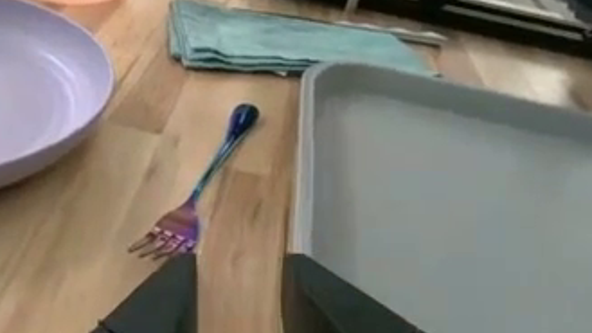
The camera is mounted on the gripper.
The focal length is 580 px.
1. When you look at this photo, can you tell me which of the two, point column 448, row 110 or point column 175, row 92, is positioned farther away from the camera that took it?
Point column 448, row 110.
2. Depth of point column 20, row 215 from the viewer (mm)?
273 mm.
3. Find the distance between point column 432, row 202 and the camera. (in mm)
382 mm.
